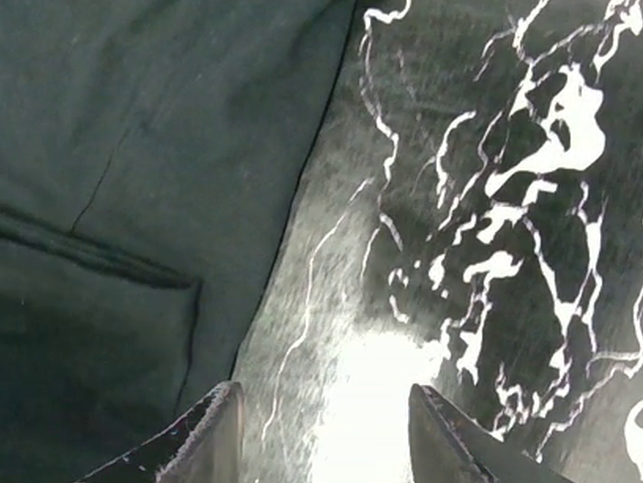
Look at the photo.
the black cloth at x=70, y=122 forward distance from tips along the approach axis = 18 cm
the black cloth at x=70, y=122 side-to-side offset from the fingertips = 12 cm left
